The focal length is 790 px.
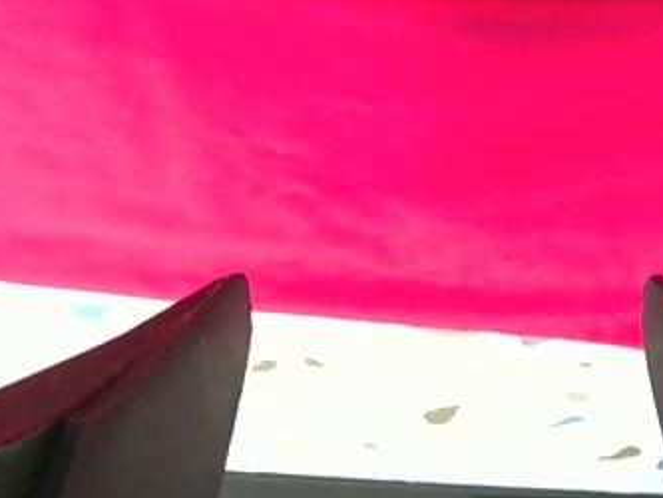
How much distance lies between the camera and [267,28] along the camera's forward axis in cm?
16.9

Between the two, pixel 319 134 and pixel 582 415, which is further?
pixel 582 415

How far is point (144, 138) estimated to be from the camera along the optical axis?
0.665 ft

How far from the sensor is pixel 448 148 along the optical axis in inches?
7.33

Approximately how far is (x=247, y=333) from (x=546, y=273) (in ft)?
0.33

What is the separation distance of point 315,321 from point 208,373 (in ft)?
0.43

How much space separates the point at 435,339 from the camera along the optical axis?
25.5 centimetres

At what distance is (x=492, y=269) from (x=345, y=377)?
87mm

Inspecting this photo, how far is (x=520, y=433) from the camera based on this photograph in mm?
297

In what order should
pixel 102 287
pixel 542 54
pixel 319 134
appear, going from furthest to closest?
pixel 102 287, pixel 319 134, pixel 542 54

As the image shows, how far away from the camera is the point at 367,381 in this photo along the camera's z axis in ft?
0.93

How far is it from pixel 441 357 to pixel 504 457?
0.08m

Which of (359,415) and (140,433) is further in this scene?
(359,415)

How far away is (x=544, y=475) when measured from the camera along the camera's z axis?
324 mm

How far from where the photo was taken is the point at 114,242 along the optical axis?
241 millimetres

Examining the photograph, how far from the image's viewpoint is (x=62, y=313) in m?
0.28

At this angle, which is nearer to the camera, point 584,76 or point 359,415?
point 584,76

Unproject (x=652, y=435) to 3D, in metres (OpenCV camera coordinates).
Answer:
(0.119, 0.070, 0.283)

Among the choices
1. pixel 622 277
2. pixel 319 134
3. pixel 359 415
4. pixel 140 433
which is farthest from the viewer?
pixel 359 415

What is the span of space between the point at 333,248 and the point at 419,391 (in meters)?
0.08

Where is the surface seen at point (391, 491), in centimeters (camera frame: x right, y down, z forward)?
(2.7, 10.7, 35.6)

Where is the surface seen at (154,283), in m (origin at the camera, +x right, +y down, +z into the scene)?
(-0.054, 0.010, 0.254)

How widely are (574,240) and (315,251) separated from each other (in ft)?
0.24
